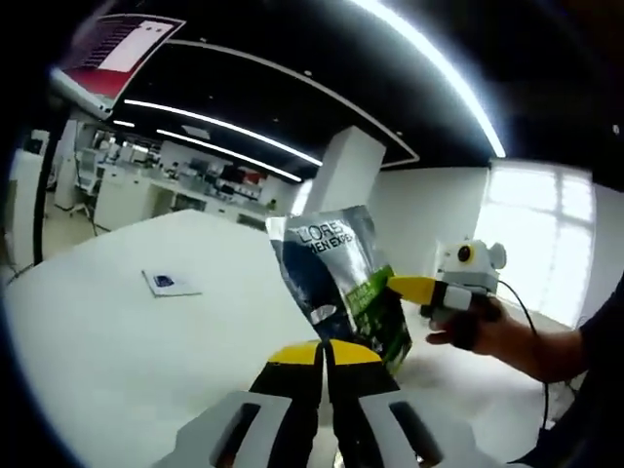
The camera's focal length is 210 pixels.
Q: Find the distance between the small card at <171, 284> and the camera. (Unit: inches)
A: 7.3 in
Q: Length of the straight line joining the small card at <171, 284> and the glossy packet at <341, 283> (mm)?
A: 189 mm
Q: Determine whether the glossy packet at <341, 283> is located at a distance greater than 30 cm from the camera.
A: no
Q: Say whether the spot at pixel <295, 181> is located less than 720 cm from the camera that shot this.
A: yes
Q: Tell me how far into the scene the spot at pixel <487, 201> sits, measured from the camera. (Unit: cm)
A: 208.7 cm
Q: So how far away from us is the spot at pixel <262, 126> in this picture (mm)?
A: 3758 mm
